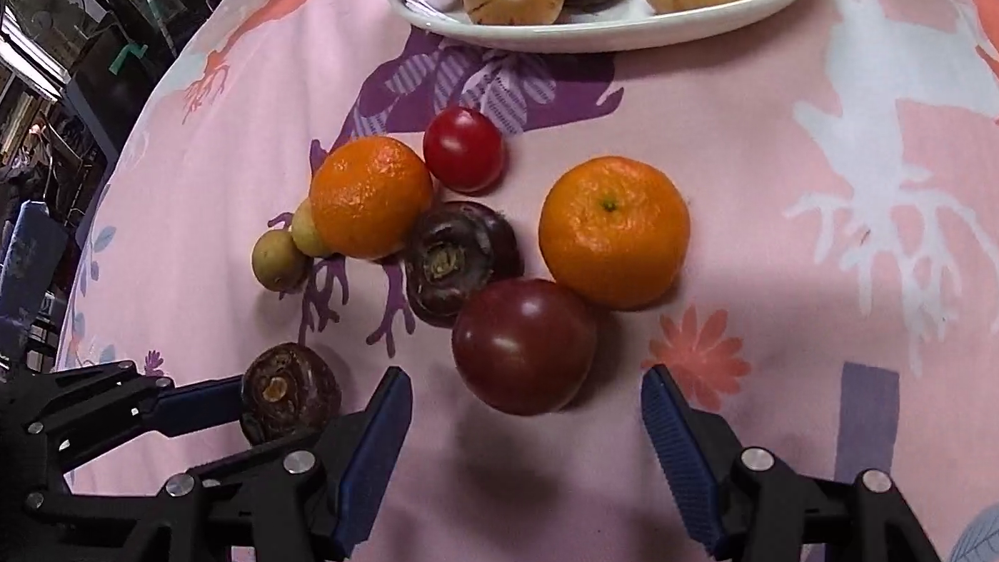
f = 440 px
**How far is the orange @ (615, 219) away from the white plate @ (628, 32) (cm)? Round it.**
approx 7 cm

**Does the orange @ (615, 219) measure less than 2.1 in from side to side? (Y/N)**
Y

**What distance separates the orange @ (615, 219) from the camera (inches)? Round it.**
Roughly 4 in.

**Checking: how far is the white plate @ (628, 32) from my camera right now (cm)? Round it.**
14 cm.

